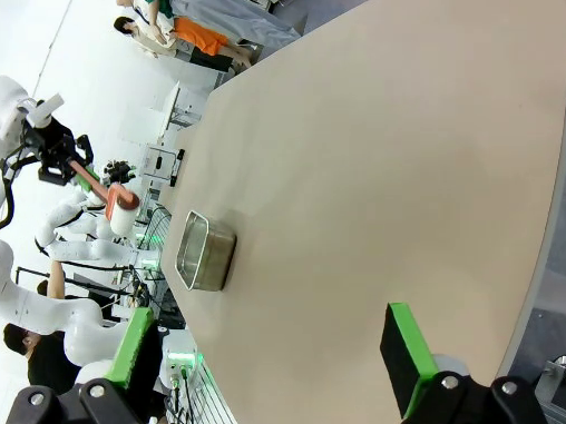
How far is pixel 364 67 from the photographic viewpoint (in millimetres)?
457

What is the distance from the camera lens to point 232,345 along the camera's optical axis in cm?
58.9

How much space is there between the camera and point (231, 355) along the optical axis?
22.96 inches

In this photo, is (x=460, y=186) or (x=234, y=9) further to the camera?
(x=234, y=9)

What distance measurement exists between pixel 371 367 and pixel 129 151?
4.86 meters

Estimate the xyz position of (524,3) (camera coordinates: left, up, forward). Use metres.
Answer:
(-0.196, 0.168, 0.255)

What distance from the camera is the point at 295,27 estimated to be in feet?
10.95

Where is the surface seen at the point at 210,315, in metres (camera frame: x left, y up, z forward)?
(0.133, -0.189, 0.713)

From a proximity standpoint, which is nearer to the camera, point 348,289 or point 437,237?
point 437,237

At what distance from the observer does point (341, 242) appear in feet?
1.36

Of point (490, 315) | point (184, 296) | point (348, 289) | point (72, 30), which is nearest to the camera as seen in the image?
point (490, 315)

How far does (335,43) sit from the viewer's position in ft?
1.78

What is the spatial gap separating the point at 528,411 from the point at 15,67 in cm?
528.8

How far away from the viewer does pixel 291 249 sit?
50.4 cm

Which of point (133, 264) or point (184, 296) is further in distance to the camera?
point (133, 264)

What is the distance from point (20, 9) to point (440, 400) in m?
5.54

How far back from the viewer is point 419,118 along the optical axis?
351 millimetres

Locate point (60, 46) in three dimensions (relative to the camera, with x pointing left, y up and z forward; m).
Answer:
(2.710, 2.026, 4.123)

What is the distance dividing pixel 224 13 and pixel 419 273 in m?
2.41

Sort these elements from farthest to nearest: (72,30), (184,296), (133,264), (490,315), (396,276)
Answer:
1. (72,30)
2. (133,264)
3. (184,296)
4. (396,276)
5. (490,315)

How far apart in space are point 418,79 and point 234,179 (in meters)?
0.48

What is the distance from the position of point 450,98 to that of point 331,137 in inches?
7.45

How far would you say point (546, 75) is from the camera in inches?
9.12
